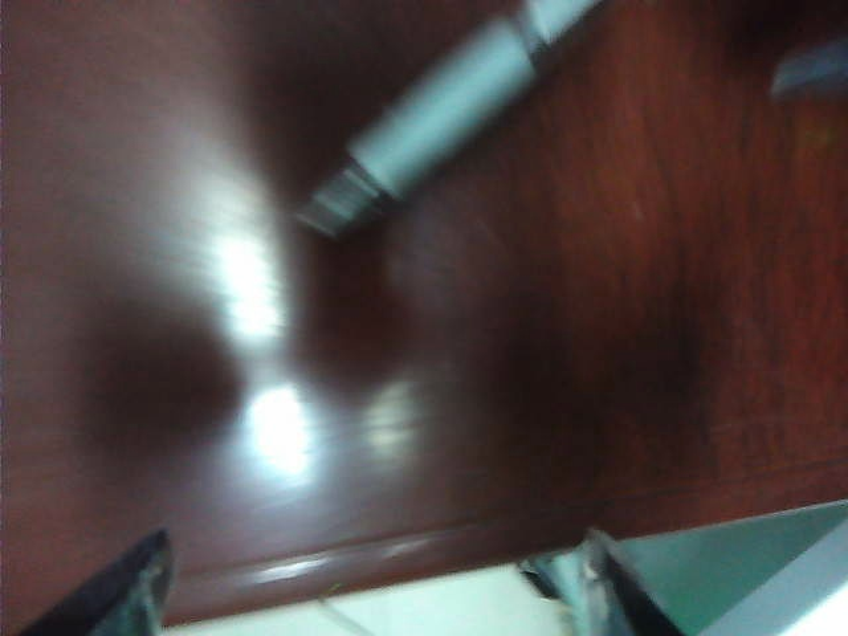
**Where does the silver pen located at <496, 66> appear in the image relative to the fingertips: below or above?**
Above

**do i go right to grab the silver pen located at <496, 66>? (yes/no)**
Yes

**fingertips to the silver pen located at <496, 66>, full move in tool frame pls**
Right 2.1 cm, up 6.4 cm, forward 7.3 cm

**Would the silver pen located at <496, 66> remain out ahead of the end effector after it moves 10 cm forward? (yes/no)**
No

